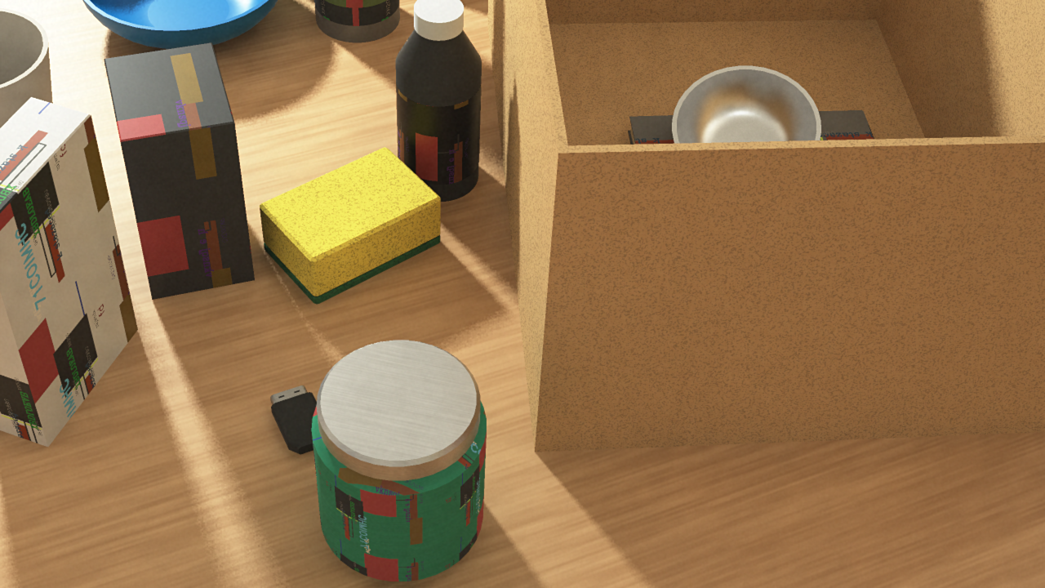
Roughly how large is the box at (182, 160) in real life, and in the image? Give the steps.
Real size ≈ 14.5 cm
Edge pixels: (161, 51), (208, 288)
Size in the image = √((208 - 161)² + (288 - 51)²) = 242 px
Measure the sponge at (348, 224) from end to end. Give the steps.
Real size ≈ 10.4 cm
Edge pixels: (275, 261), (426, 185)
Size in the image = √((426 - 275)² + (261 - 185)²) = 169 px
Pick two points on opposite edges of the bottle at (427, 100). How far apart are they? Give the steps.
Real size ≈ 5.2 cm
Edge pixels: (396, 100), (480, 100)
Size in the image = 480 - 396 = 84 px
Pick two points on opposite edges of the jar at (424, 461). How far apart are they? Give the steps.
Real size ≈ 8.3 cm
Edge pixels: (314, 461), (485, 461)
Size in the image = 485 - 314 = 171 px
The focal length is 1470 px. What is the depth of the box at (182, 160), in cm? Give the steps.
Distance from the camera = focal length · real size / size in the image = 1470 · 14.5 / 242 = 88.1 cm
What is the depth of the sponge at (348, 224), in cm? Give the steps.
Distance from the camera = focal length · real size / size in the image = 1470 · 10.4 / 169 = 90.5 cm
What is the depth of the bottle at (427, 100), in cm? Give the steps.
Distance from the camera = focal length · real size / size in the image = 1470 · 5.2 / 84 = 91.0 cm
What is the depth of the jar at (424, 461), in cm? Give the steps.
Distance from the camera = focal length · real size / size in the image = 1470 · 8.3 / 171 = 71.4 cm
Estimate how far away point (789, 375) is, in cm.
79.2
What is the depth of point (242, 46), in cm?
106.6
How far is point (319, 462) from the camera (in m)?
0.72
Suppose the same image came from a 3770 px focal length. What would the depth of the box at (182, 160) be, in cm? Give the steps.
Distance from the camera = focal length · real size / size in the image = 3770 · 14.5 / 242 = 225.9 cm
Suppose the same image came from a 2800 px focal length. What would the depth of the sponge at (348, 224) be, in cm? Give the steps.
Distance from the camera = focal length · real size / size in the image = 2800 · 10.4 / 169 = 172.3 cm
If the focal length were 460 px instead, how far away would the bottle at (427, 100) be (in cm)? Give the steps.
Distance from the camera = focal length · real size / size in the image = 460 · 5.2 / 84 = 28.5 cm
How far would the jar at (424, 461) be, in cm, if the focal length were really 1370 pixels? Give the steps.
Distance from the camera = focal length · real size / size in the image = 1370 · 8.3 / 171 = 66.5 cm
